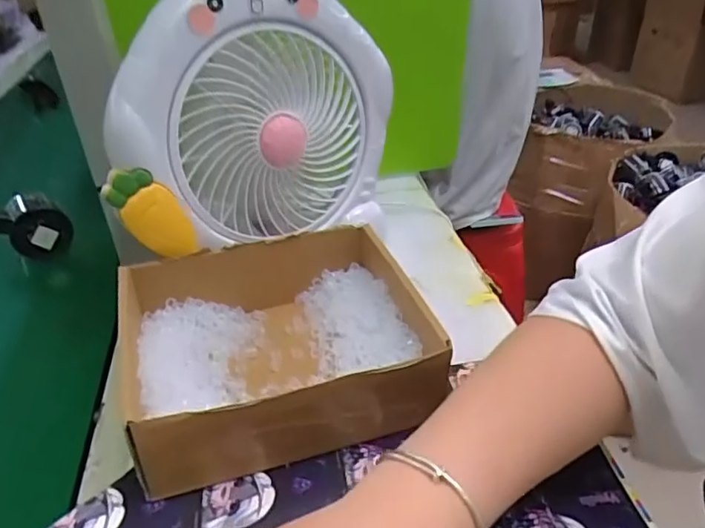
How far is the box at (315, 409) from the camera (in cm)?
43.7
